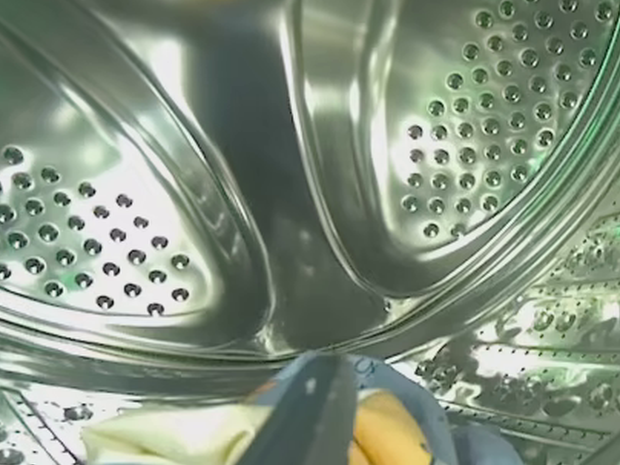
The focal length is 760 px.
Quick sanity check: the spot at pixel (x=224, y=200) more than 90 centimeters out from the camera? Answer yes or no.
no
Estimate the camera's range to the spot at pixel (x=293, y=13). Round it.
Its depth is about 37 centimeters.
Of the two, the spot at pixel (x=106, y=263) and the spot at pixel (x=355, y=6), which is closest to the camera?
The spot at pixel (x=355, y=6), by the look of it.
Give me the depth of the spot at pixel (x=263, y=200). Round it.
Depth: 41 centimeters.
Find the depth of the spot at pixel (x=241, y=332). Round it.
Roughly 44 centimeters from the viewpoint.
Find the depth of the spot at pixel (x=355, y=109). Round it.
It's about 39 centimeters away.
